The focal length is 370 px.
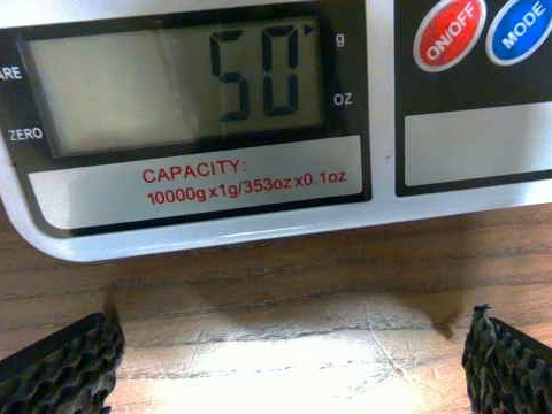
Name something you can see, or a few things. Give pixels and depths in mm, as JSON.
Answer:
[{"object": "white digital scale", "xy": [212, 219], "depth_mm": 78}]

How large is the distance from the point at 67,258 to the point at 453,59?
88 mm

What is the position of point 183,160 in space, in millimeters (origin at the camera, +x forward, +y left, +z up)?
(74, 18, 9)

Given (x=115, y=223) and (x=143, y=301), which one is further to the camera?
(x=143, y=301)

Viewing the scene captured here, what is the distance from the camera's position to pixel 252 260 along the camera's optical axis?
98 mm

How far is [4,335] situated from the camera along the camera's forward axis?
0.099 metres

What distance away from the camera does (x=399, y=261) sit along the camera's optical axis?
0.328ft

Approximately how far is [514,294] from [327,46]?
88 mm

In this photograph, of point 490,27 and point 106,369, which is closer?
point 490,27

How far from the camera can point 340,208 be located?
0.260ft

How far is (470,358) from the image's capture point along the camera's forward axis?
98mm

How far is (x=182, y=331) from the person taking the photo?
101 millimetres

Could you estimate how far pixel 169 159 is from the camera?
74 millimetres

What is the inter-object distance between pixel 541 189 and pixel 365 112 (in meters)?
0.046

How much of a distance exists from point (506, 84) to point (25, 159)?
95 millimetres

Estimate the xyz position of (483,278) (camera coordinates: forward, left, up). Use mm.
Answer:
(102, -59, -20)

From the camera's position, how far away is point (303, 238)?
97mm
